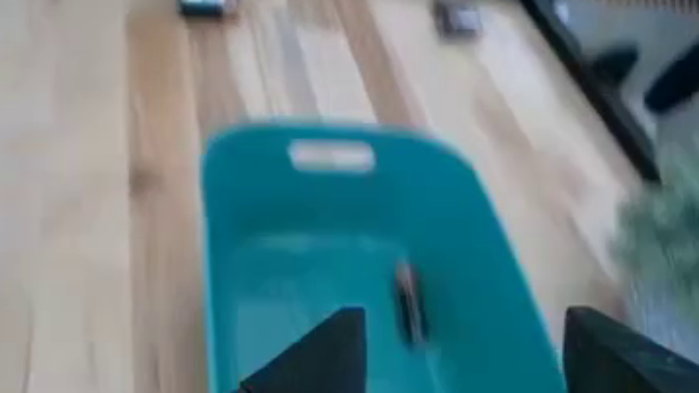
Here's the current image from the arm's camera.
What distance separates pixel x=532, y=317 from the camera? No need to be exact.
0.28 metres
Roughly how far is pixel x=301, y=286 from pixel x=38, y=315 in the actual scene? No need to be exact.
0.13 metres
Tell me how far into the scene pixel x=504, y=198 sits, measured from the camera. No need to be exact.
0.46 metres
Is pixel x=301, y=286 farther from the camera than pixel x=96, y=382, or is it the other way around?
pixel x=301, y=286
